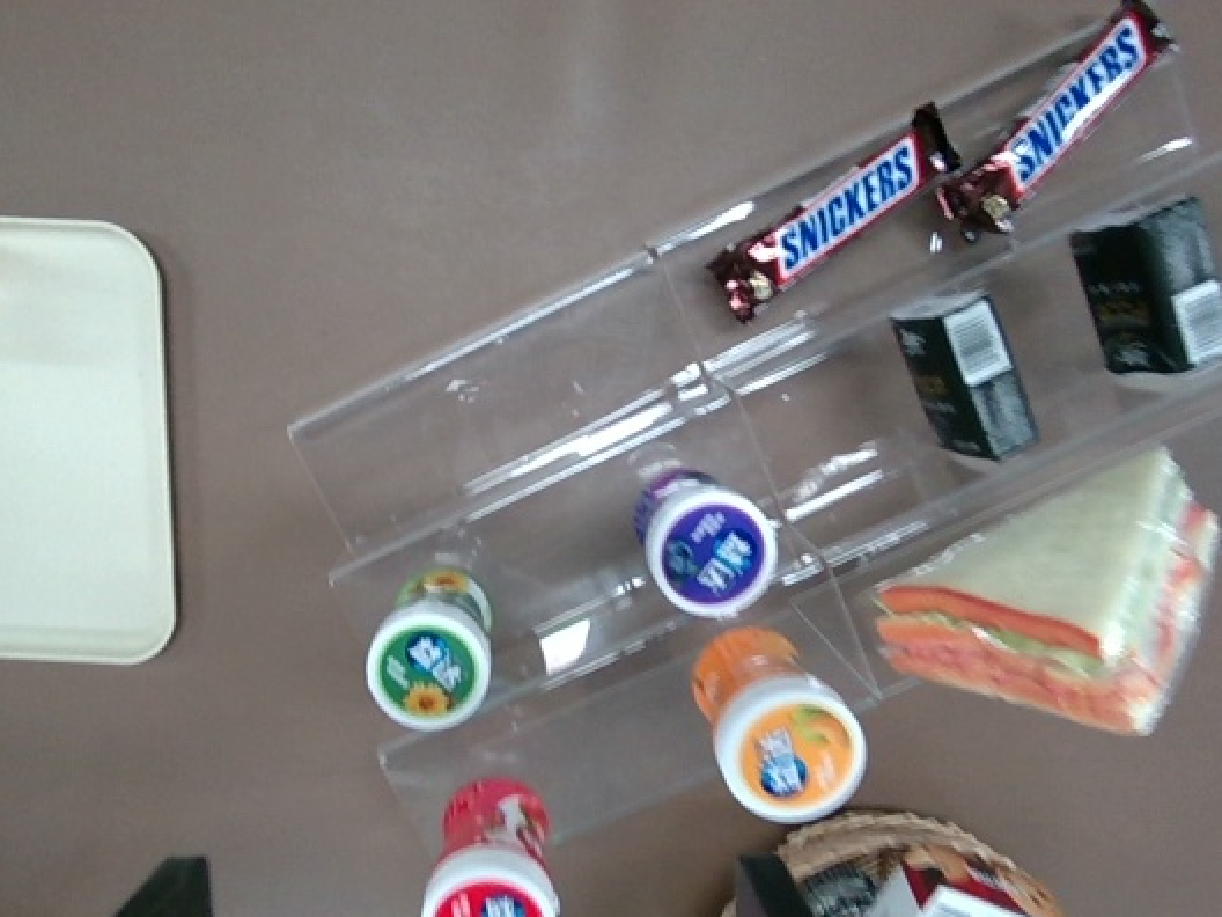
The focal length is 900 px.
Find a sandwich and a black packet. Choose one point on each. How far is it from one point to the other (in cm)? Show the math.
Sandwich: pixel (1061, 612), depth ≈ 32.1 cm
Black packet: pixel (957, 353), depth ≈ 39.3 cm
Offset across the image ≈ 11.1 cm
Depth offset = 39.3 - 32.1 = 7.2 cm
Straight-line distance = √(offset across the image² + depth offset²) = √(11.1² + 7.2²) = 13.2 cm
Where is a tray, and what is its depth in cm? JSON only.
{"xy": [35, 394], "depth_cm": 53.3}
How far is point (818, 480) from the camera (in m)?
0.543
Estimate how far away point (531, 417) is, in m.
0.537
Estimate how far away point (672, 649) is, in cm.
57.0
